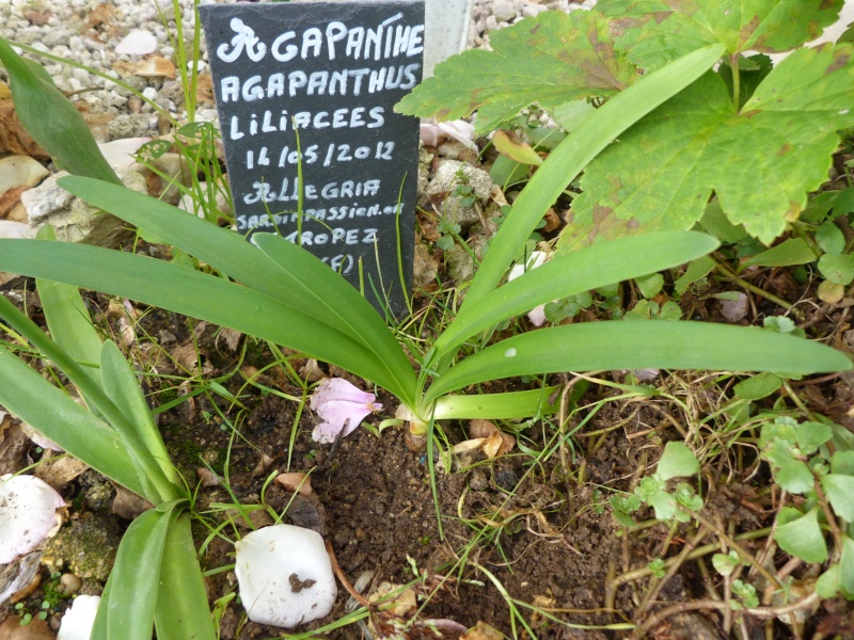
- What distance separates the green strap-shaped leaf at (258, 270) from the camera? Tell me briefly.
- The green strap-shaped leaf at (258, 270) sits about 34.4 cm away.
- What's the camera's distance to the small stone at (460, 178)? Tell me briefly.
- Looks like 47.7 cm.
- Next, the distance between the small stone at (460, 178) and the green strap-shaped leaf at (258, 270). Tell me briefly.
- It's about 17.0 cm.
- How much jaw opening does the green strap-shaped leaf at (258, 270) require? Tell me briefly.
- I'd put it at 2.2 cm.
- I'd like the real length of the green strap-shaped leaf at (258, 270), please. Tell me briefly.
- Probably 15.7 cm.
